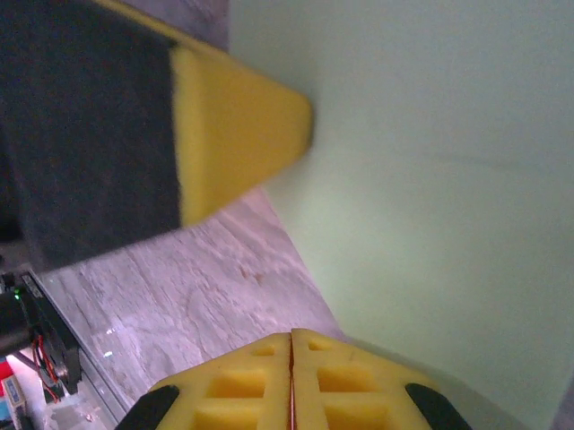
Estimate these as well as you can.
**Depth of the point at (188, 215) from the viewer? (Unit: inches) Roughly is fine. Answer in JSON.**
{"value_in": 3}

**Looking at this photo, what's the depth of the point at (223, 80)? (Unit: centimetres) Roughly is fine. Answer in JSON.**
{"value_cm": 7}

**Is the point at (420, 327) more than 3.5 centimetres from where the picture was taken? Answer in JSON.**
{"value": true}

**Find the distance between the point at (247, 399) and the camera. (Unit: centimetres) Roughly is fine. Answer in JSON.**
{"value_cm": 6}

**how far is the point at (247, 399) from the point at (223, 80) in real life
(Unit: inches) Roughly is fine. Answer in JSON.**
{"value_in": 2}

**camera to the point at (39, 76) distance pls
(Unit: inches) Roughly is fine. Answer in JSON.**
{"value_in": 2}

